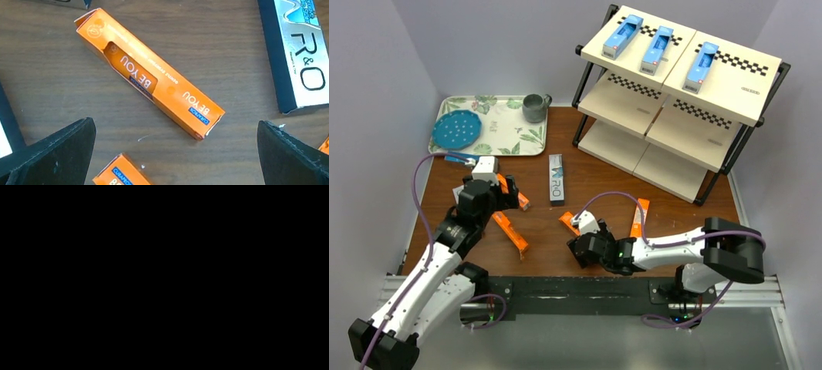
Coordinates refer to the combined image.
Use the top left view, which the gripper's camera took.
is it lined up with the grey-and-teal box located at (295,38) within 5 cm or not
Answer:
No
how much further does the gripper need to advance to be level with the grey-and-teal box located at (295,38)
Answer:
Something like 15.1 cm.
